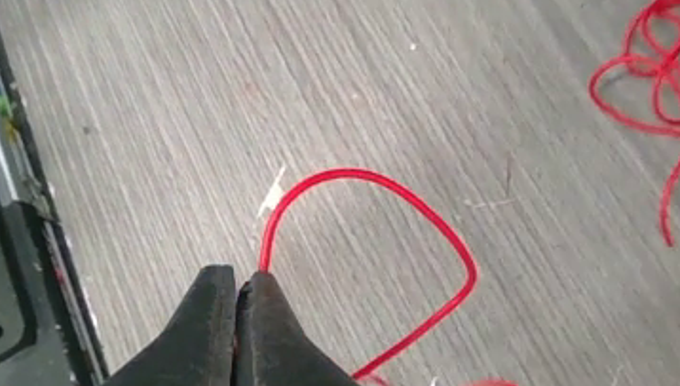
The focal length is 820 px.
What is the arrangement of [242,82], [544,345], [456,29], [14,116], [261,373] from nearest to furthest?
[261,373] → [544,345] → [456,29] → [242,82] → [14,116]

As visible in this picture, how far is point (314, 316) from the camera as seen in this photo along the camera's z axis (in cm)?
32.3

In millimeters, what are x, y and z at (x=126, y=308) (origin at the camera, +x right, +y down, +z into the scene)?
(-94, 51, 352)

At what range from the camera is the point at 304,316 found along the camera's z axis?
0.32 metres

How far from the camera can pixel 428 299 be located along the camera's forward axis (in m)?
0.31

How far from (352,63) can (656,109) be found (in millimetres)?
116

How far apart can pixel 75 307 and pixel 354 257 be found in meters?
0.14

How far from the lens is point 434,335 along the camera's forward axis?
0.30 meters

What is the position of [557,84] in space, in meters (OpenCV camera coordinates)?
(0.079, -0.040, 0.312)

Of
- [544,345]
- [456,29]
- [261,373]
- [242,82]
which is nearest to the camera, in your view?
[261,373]

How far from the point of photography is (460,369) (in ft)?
0.98

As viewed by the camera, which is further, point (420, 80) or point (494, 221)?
point (420, 80)

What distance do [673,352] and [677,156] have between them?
66 mm

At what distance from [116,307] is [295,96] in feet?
0.40

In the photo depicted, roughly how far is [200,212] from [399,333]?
0.10m

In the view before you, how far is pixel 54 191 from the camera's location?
0.38 metres

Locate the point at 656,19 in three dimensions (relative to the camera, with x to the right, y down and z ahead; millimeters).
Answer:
(111, -62, 305)

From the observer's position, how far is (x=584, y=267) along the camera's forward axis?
11.58 inches

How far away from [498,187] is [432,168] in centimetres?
2.6

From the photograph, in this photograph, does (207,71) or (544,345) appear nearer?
(544,345)

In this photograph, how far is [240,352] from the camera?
0.10 meters

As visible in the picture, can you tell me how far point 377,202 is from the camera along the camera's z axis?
32.5cm
